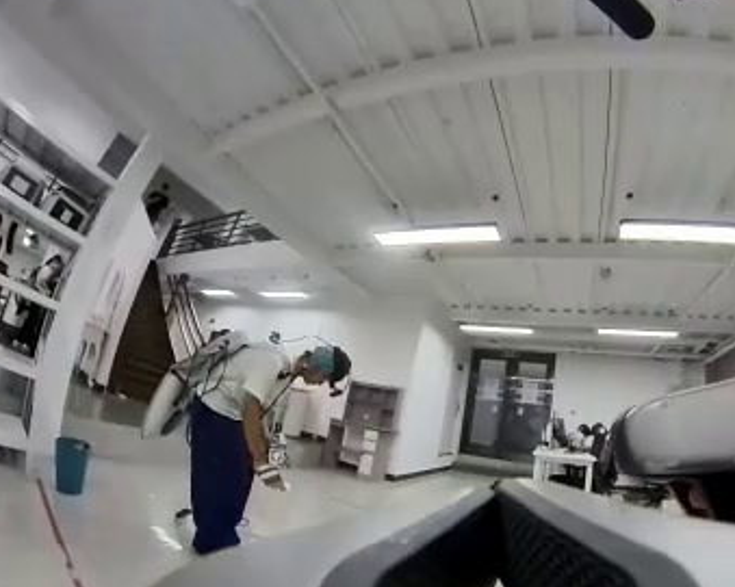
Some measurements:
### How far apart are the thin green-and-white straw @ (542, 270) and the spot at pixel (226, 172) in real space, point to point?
I don't see the thin green-and-white straw anywhere in the frame.

### At which pixel can you see a person, and how far away, in m?
(226, 429), 1.47 m

### I want the one farther from the camera, the spot at pixel (640, 59) or the spot at pixel (629, 124).
the spot at pixel (629, 124)

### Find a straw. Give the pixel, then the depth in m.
I'd need a view that shows the straw, and this one doesn't.

